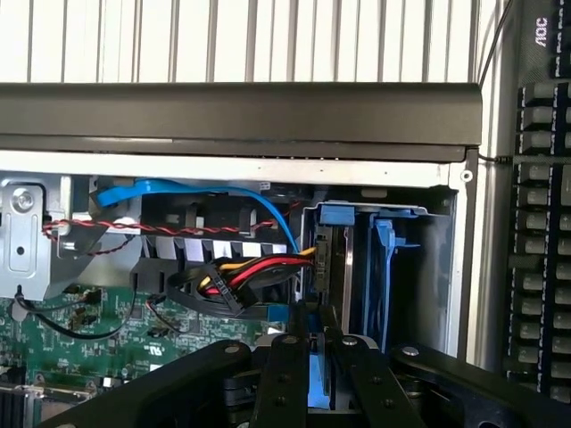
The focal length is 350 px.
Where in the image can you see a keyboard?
(535, 222)

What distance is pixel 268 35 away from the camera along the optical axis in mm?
339

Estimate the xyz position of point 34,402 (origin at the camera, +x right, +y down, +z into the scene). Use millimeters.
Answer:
(-252, 186, 349)

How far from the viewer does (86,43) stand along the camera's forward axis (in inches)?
14.24

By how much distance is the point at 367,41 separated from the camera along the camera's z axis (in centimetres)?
32.6

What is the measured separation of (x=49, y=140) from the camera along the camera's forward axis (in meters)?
0.177

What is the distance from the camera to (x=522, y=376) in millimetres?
278

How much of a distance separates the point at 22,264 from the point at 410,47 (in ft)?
1.216

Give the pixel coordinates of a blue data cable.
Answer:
[197,192]

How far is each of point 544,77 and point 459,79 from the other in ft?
0.209

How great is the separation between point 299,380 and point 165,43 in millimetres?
366

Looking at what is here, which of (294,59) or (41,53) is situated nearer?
(294,59)

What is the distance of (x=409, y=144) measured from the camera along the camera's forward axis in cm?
15.2

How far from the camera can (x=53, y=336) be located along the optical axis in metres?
0.349

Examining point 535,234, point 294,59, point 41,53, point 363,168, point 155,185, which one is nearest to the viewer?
point 363,168

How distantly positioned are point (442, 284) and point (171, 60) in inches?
12.78

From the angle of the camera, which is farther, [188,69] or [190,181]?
[188,69]

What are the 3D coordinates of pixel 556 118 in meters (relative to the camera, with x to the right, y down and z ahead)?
(0.212, -0.078, 0.272)

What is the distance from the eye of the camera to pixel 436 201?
0.539 feet

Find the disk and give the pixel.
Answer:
(317,390)
